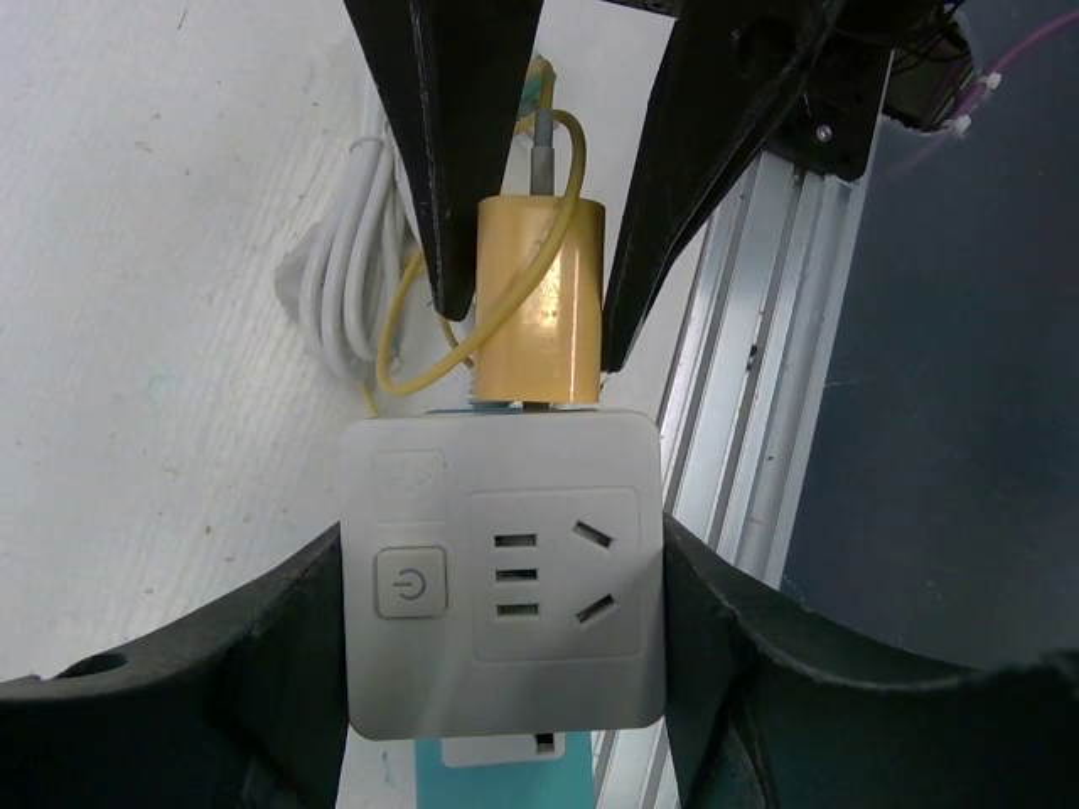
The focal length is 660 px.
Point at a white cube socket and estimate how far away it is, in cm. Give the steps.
Location: (503, 535)
Edges: (498, 415), (509, 734)
Size in the image = √((509 − 498)² + (734 − 415)²) = 319 px
Real size ≈ 5.8 cm
Distance from the camera = focal length × real size / size in the image = 660 × 5.8 / 319 = 12.0 cm
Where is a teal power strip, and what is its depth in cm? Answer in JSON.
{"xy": [545, 784], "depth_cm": 14.0}
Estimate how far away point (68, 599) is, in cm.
26.5
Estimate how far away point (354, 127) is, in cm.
31.3
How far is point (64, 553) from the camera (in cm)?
26.6
